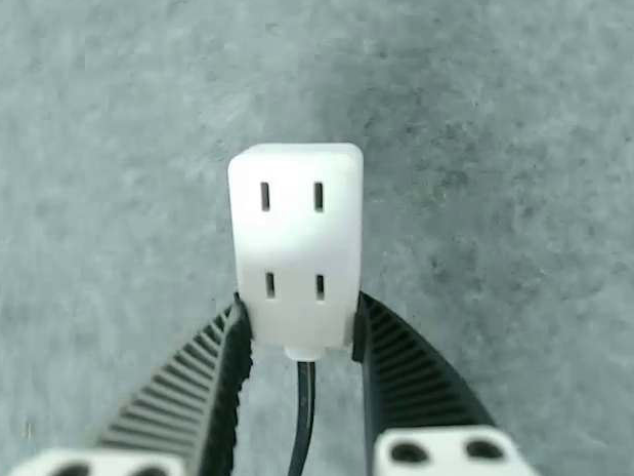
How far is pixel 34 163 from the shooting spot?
7.94 inches

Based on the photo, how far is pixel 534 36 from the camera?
0.185 m

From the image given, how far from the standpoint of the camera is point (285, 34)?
0.634ft

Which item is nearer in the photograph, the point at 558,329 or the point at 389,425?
the point at 389,425

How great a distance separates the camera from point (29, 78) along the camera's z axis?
19.9 cm

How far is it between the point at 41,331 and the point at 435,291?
178 mm

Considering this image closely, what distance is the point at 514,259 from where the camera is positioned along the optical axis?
0.636 feet

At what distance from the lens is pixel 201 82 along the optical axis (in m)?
0.197

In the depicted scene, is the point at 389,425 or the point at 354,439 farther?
the point at 354,439

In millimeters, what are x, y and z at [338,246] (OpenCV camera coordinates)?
(5, 2, 108)

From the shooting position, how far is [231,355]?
101 millimetres

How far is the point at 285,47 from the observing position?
19.4cm

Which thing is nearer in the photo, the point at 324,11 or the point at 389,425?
the point at 389,425

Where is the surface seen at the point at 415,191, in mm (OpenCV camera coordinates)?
(41, -19, 193)

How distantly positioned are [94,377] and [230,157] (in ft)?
0.385

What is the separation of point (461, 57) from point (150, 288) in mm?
164

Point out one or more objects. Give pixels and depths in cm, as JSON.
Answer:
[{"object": "white outlet socket", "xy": [295, 230], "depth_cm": 10.7}]

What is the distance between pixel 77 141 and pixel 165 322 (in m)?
0.088
